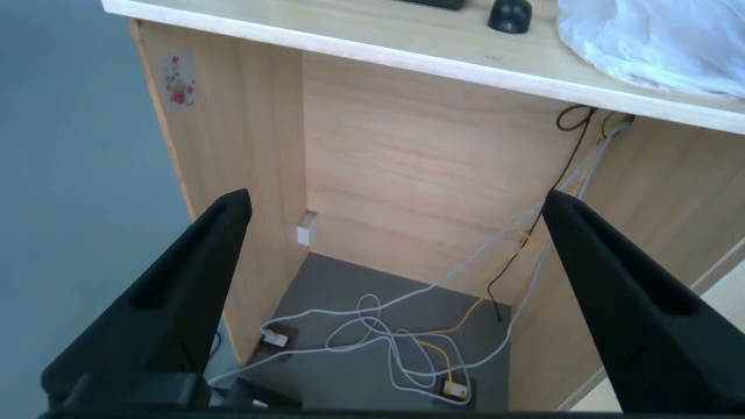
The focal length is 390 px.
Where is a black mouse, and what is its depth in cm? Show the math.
Position in the image: (505, 21)
Edge pixels: (490, 16), (531, 16)
Size in the image = 531 − 490 = 41 px
Real size ≈ 4.8 cm
Distance = focal length × real size ÷ size in the image = 390 × 4.8 ÷ 41 = 45.7 cm
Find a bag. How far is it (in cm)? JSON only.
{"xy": [666, 44], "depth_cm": 36.9}
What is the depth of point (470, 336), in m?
1.193
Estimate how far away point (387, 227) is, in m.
1.202
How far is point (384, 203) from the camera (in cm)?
113.8
